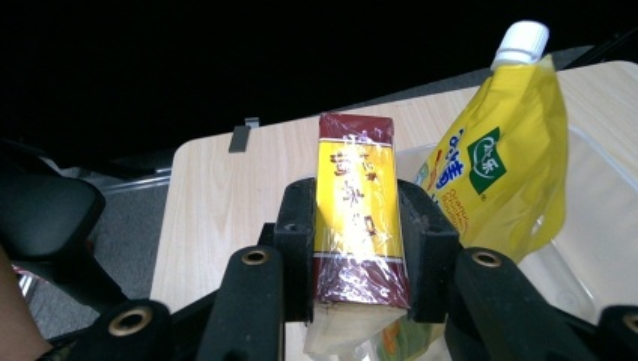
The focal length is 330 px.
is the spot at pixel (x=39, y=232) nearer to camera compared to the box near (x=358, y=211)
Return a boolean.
false
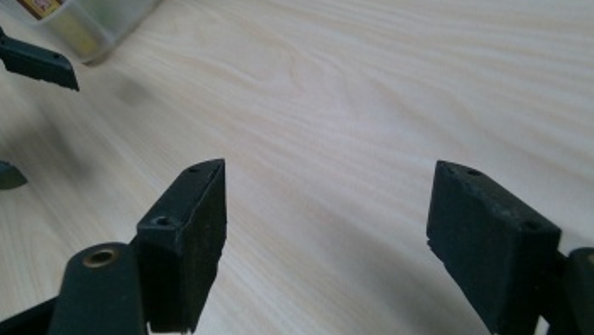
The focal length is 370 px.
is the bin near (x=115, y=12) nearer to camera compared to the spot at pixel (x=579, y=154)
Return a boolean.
false
